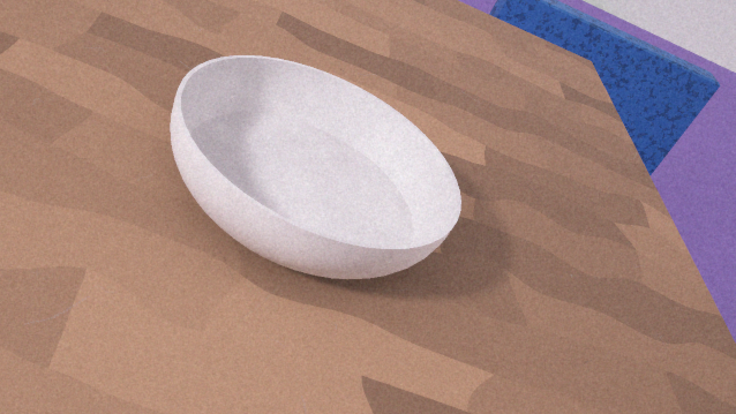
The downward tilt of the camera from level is 32 deg.
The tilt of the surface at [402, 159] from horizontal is 66 deg.
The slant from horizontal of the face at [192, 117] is 56 deg.
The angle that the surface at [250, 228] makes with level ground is 75 deg.
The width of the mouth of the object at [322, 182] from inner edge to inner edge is 13 centimetres.
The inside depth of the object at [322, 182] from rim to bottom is 3 centimetres.
